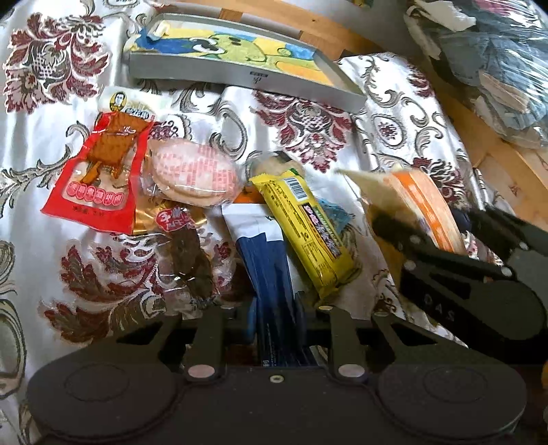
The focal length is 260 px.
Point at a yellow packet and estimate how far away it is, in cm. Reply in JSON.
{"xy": [328, 263], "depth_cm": 19.7}
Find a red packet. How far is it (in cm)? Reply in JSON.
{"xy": [92, 193], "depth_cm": 16.7}
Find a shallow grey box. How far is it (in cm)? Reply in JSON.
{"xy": [345, 96], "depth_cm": 33.5}
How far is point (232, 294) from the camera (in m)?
0.169
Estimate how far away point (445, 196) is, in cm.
30.2
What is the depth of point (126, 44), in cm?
20.5
